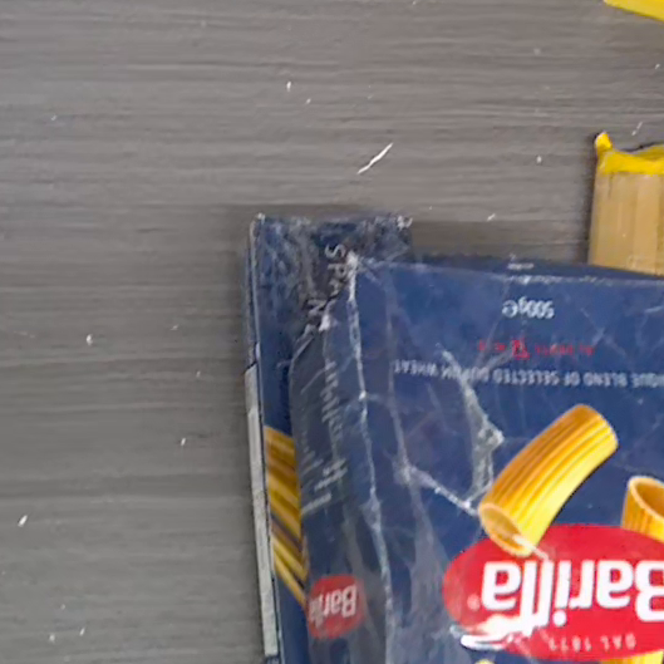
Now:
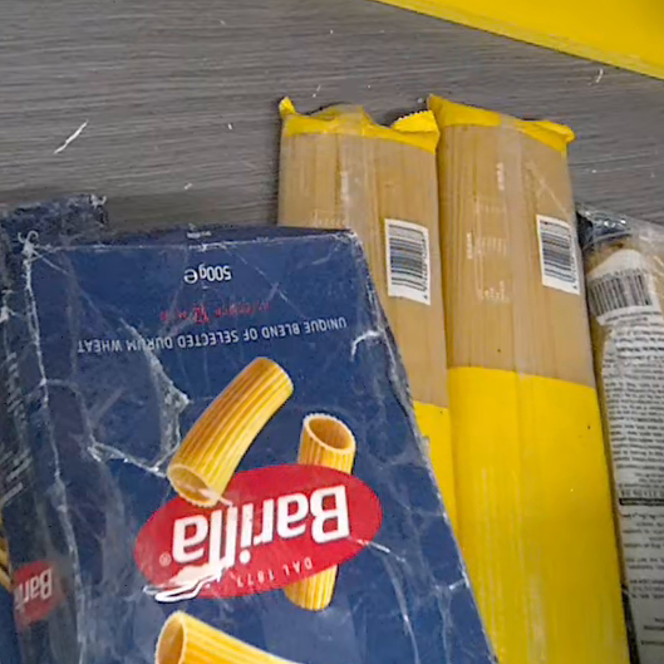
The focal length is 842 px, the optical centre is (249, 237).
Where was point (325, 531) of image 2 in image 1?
[652, 609]
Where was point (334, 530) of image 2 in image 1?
[662, 610]
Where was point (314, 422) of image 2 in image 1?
[640, 485]
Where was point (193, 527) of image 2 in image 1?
[505, 575]
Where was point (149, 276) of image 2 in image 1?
[467, 303]
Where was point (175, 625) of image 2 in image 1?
out of view
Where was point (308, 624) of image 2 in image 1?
out of view
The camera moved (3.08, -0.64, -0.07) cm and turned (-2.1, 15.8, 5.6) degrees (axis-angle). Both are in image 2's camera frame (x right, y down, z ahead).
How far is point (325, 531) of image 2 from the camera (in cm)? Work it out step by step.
In image 1: (652, 609)
Lens distortion: small, but non-square pixels can throw off triangulation
Estimated depth ~ 28.5 cm
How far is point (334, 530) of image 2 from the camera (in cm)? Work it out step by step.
In image 1: (662, 610)
Lens distortion: small, but non-square pixels can throw off triangulation
Estimated depth ~ 28.6 cm
